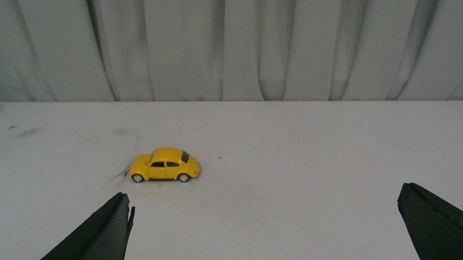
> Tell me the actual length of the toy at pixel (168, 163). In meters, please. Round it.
0.10 m
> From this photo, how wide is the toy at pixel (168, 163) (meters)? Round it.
0.04 m
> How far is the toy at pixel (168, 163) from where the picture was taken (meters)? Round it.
0.46 m
